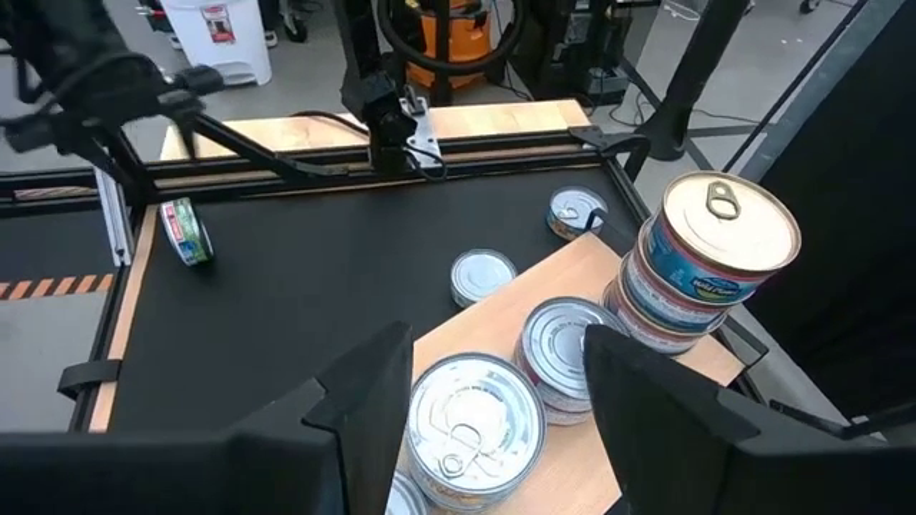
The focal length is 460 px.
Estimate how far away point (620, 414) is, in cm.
8.7
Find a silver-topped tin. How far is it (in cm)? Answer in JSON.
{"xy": [481, 266], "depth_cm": 61.1}
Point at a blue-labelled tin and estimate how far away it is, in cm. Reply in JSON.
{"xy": [720, 238], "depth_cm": 29.0}
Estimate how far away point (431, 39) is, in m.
2.061
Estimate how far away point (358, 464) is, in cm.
6.5
